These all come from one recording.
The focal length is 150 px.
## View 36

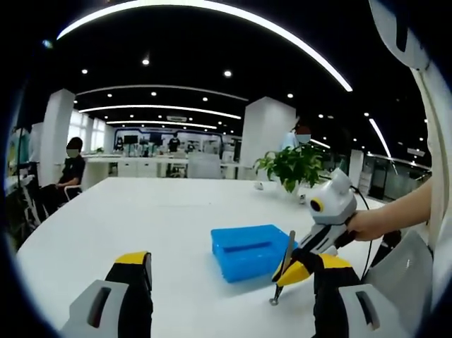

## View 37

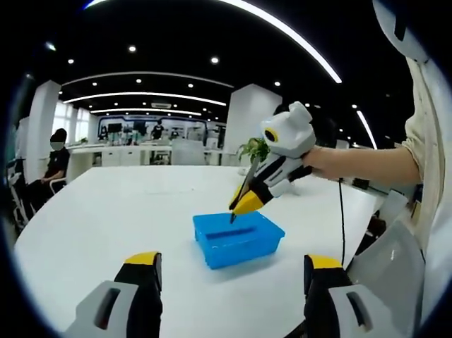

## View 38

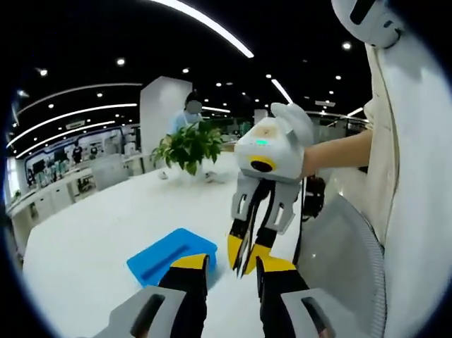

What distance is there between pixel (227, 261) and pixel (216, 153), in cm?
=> roughly 62.6 centimetres
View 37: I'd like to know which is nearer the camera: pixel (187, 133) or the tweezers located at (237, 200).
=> The tweezers located at (237, 200) is nearer.
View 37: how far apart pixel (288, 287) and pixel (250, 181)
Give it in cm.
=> Looks like 20.3 centimetres.
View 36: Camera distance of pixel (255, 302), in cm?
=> Somewhere near 18.1 centimetres.
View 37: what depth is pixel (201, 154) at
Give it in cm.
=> Depth: 195.0 centimetres.
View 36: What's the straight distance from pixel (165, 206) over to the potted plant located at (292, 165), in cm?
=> About 61.1 centimetres.
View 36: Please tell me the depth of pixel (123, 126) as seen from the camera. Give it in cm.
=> About 431.2 centimetres from the camera.
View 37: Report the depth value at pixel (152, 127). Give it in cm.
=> It's roughly 429.5 centimetres from the lens.
